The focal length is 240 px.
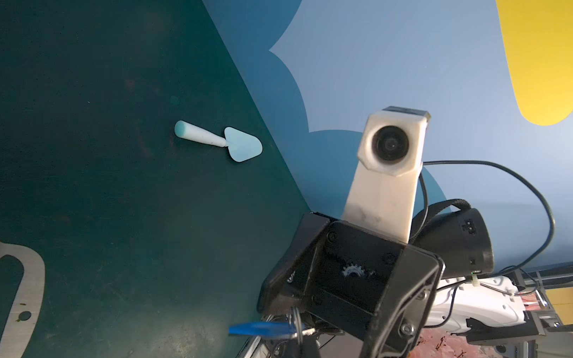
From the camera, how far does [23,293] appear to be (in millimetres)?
229

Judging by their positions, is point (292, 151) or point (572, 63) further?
point (292, 151)

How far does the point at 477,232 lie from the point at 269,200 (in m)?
0.416

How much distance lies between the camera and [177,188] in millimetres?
393

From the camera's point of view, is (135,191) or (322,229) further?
(135,191)

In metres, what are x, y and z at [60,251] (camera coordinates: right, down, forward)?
(-0.243, 0.074, 0.261)

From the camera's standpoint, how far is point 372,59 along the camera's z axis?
1.807 feet

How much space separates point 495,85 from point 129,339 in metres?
0.716

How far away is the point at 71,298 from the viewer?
25.1 cm

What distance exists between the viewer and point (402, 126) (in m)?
0.143

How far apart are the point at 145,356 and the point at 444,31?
0.697 meters

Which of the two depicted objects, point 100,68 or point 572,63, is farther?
point 572,63

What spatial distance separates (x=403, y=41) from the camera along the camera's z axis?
516 mm

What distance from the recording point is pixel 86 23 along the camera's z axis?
0.388 meters

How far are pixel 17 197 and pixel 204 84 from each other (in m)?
0.350

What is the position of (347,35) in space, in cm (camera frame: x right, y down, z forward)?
(13.7, -28.9, 55.9)

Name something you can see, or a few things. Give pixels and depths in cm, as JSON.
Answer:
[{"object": "tag", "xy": [259, 330], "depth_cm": 11.0}]

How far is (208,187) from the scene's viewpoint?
43.8 centimetres
